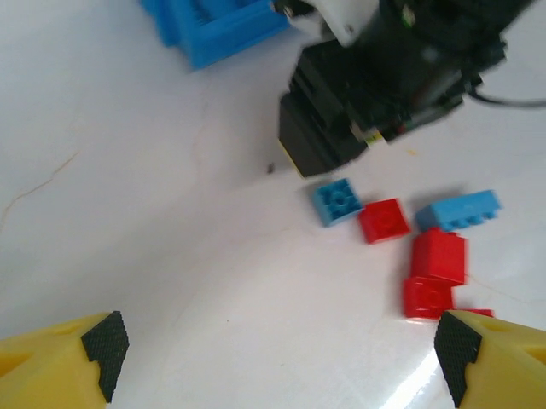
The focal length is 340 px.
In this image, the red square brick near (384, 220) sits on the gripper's right.
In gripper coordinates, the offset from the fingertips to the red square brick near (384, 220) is 9.0 centimeters right, 6.2 centimeters down and 17.9 centimeters forward.
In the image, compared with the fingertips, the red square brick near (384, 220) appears higher.
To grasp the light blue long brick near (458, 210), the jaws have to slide right.
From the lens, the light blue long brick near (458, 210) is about 28.2 centimeters away.
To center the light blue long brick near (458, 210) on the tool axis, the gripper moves 15.4 centimeters right and 5.6 centimeters down.
